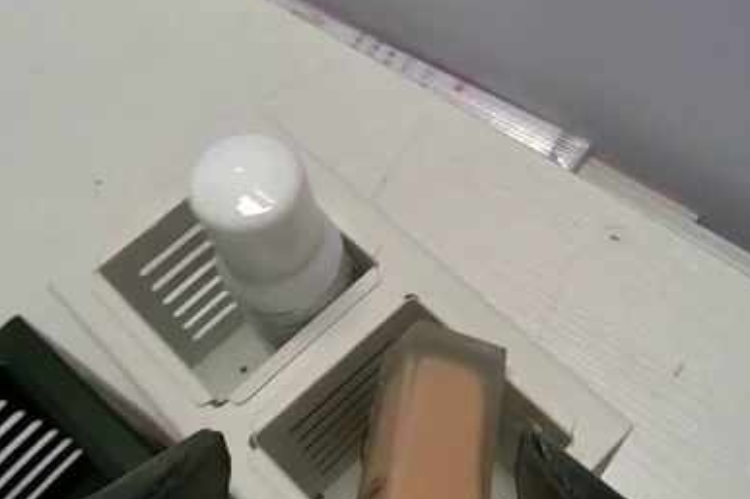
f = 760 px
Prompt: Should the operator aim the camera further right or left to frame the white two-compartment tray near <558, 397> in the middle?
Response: Right

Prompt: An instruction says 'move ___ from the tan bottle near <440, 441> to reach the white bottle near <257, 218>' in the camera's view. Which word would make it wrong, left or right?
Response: Right

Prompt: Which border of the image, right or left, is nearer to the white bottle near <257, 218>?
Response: Left

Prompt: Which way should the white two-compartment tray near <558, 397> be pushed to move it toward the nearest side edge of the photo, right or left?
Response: Right

